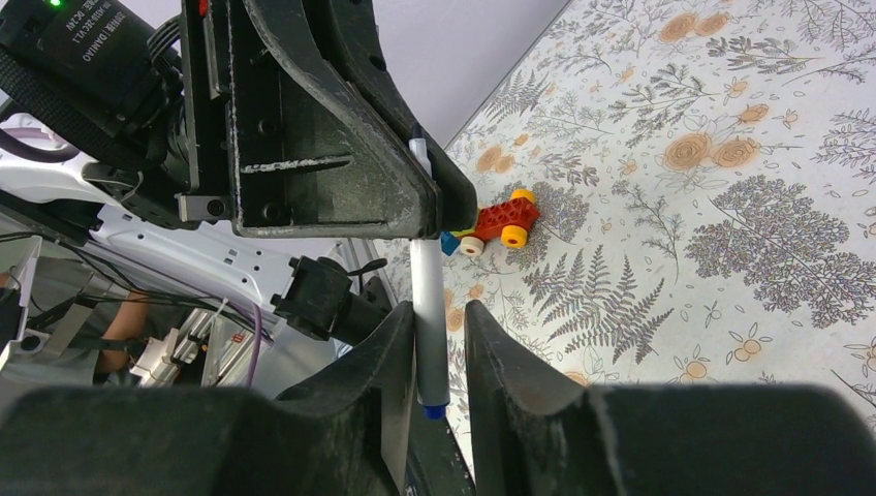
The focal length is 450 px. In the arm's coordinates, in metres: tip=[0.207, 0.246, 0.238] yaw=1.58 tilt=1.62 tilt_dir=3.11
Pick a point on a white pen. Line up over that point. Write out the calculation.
White pen: at (427, 274)
Going straight down, the gripper lands at: (706, 470)
Gap right in the picture ≈ 0.012 m (measured in the arm's xy plane; from this camera angle, the point appears left of the landing spot)
Gap up in the picture ≈ -0.003 m
Picture right, in the arm's axes = (cos(yaw), sin(yaw)) = (cos(1.58), sin(1.58)) = (-0.009, 1.000)
Picture up, in the arm's axes = (-sin(yaw), cos(yaw)) = (-1.000, -0.009)
Move = gap right × picture right + gap up × picture up = 0.012 × (-0.009, 1.000) + (-0.003) × (-1.000, -0.009) = (0.003, 0.012) m
Target = tip + move = (0.207, 0.246) + (0.003, 0.012) = (0.210, 0.258) m
Length of the move = √(0.003² + 0.012²) = 0.012 m
Lined up before moving (within 0.02 m)? 0.012 < 0.02, so yes
